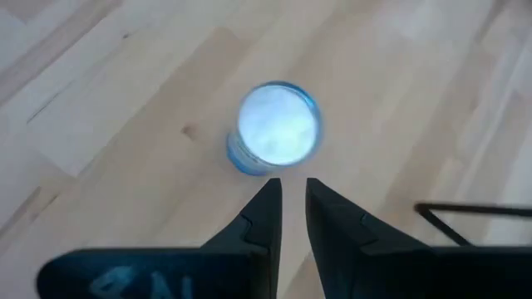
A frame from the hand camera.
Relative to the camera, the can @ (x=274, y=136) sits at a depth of 20 centimeters.
